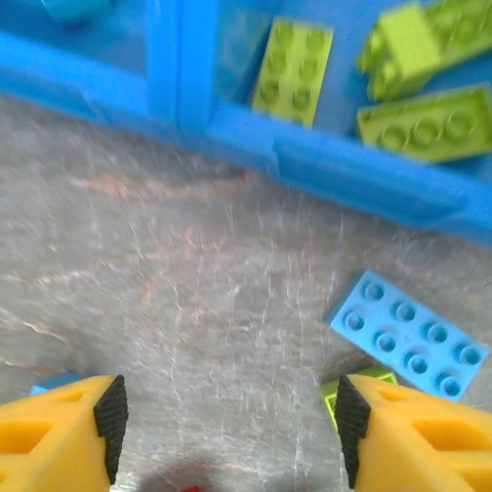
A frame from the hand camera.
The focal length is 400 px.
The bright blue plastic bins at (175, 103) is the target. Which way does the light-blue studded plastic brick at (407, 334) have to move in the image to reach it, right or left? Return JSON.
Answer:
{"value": "left"}
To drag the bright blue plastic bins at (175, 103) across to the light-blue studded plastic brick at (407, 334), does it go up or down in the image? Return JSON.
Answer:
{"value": "down"}
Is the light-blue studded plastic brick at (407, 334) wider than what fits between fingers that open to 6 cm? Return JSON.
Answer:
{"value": false}
